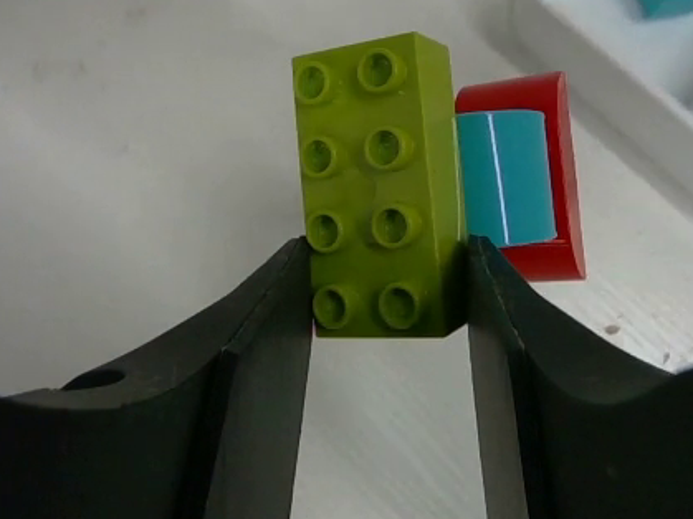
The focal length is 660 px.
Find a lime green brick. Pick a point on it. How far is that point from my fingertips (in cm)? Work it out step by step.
Where the fingertips would meet: pixel (391, 252), depth ~ 14.9 cm
Lime green brick: pixel (372, 101), depth ~ 13.4 cm
Forward = object depth - fingertip depth = 13.4 - 14.9 = -1.5 cm
Right of the fingertips ~ -0.3 cm
Down from the fingertips ~ -3.3 cm
Distance = sqrt(forward**2 + right**2 + down**2) = sqrt((-1.5)**2 + (-0.3)**2 + (-3.3)**2) = 3.6 cm
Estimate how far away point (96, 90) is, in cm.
28.3
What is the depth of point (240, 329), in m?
0.092
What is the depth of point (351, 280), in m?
0.134
